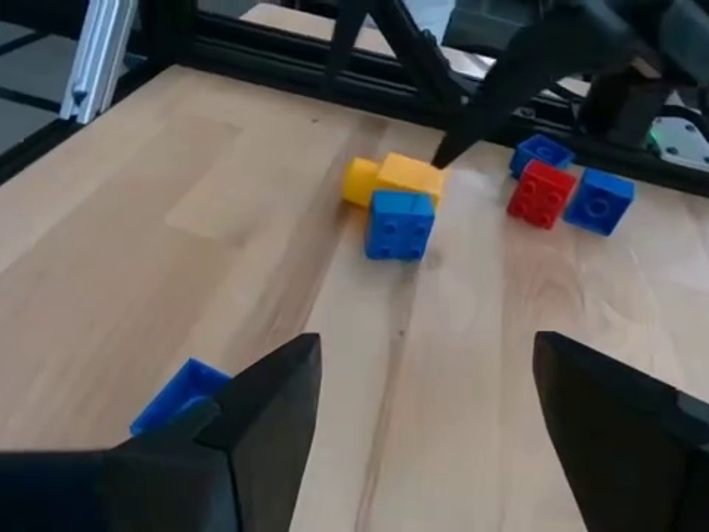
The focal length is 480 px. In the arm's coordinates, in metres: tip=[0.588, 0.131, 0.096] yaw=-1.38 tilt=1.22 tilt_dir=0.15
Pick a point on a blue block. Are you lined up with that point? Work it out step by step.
Blue block: at (401, 223)
Spot straight below the gripper: (378, 515)
Offset right in the picture: about 0.006 m
Offset up in the picture: about 0.130 m
Picture right, in the arm's axes = (cos(yaw), sin(yaw)) = (cos(-1.38), sin(-1.38)) = (0.190, -0.982)
Picture up, in the arm's axes = (-sin(yaw), cos(yaw)) = (0.982, 0.190)
Move = offset right * picture right + offset up * picture up = 0.006 * (0.190, -0.982) + 0.130 * (0.982, 0.190) = (0.129, 0.019) m
New position = tip + move = (0.588, 0.131) + (0.129, 0.019) = (0.717, 0.150) m
Distance to move = sqrt(0.129^2 + 0.019^2) = 0.130 m
Lined up (within 0.02 m)? 0.130 >= 0.02, so no
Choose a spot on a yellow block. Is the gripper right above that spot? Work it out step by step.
Yellow block: at (393, 179)
Spot straight below the gripper: (378, 515)
Offset right in the picture: about 0.002 m
Offset up in the picture: about 0.162 m
Picture right, in the arm's axes = (cos(yaw), sin(yaw)) = (cos(-1.38), sin(-1.38)) = (0.190, -0.982)
Picture up, in the arm's axes = (-sin(yaw), cos(yaw)) = (0.982, 0.190)
Move = offset right * picture right + offset up * picture up = 0.002 * (0.190, -0.982) + 0.162 * (0.982, 0.190) = (0.159, 0.029) m
New position = tip + move = (0.588, 0.131) + (0.159, 0.029) = (0.747, 0.160) m
Distance to move = sqrt(0.159^2 + 0.029^2) = 0.162 m
Lined up (within 0.02 m)? 0.162 >= 0.02, so no
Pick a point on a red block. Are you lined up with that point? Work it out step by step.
Red block: at (542, 192)
Spot straight below the gripper: (378, 515)
Offset right in the picture: about 0.095 m
Offset up in the picture: about 0.183 m
Picture right, in the arm's axes = (cos(yaw), sin(yaw)) = (cos(-1.38), sin(-1.38)) = (0.190, -0.982)
Picture up, in the arm's axes = (-sin(yaw), cos(yaw)) = (0.982, 0.190)
Move = offset right * picture right + offset up * picture up = 0.095 * (0.190, -0.982) + 0.183 * (0.982, 0.190) = (0.198, -0.059) m
New position = tip + move = (0.588, 0.131) + (0.198, -0.059) = (0.786, 0.072) m
Distance to move = sqrt(0.198^2 + (-0.059)^2) = 0.207 m
Lined up (within 0.02 m)? 0.207 >= 0.02, so no
